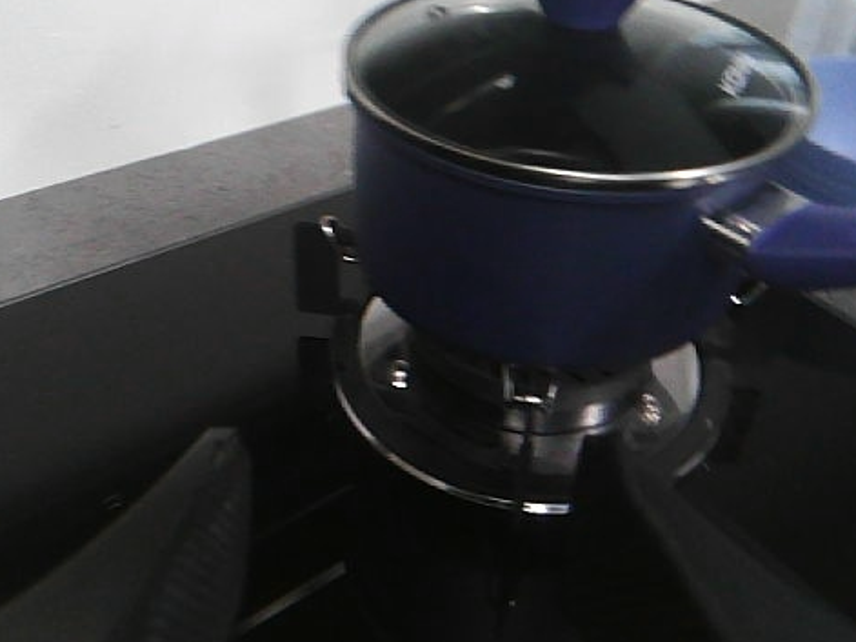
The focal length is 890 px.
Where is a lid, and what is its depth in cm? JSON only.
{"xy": [696, 93], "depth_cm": 29.5}
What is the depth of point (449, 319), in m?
0.315
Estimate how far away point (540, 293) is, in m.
0.292
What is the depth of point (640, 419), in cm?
37.1
